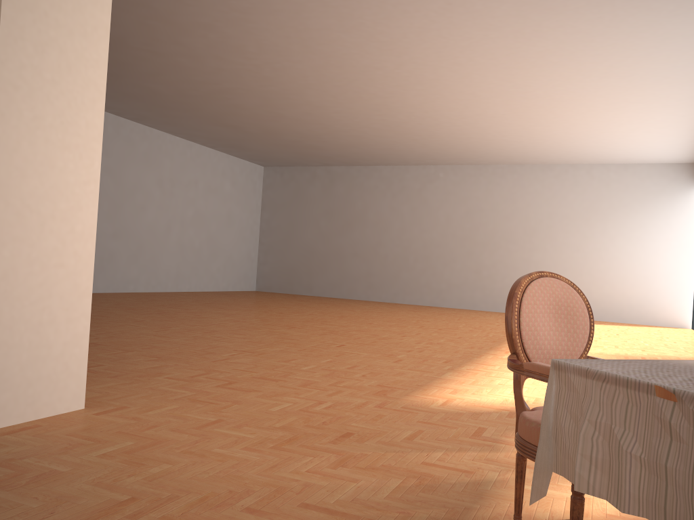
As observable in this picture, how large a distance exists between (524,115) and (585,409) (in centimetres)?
1066

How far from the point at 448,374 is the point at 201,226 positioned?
12372 millimetres

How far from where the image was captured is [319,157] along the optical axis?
670 inches

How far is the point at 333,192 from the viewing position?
1829 cm

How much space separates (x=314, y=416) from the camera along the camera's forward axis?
3570 mm

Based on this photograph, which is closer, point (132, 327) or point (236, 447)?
point (236, 447)

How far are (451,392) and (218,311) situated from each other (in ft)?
21.7

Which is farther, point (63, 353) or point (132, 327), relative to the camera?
point (132, 327)

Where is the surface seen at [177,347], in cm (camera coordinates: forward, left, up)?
(596, 168, -80)

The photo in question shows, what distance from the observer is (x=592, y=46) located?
7832mm

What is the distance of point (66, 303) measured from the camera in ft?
10.7

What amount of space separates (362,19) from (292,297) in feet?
33.5

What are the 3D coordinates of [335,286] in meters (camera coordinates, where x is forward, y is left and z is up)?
(18.17, 0.36, -0.59)

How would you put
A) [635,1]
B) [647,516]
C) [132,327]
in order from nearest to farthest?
1. [647,516]
2. [635,1]
3. [132,327]

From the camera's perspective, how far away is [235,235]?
59.3 ft

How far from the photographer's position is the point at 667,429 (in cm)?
131

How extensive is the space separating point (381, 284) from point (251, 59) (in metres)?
9.50

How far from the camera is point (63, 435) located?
289cm

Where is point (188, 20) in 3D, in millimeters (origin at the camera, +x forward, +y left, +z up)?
(7862, 2079, 3230)

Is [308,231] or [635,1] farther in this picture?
[308,231]

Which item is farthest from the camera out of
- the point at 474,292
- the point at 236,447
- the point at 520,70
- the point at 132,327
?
the point at 474,292

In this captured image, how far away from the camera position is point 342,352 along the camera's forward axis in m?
6.40

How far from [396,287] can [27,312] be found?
48.2ft
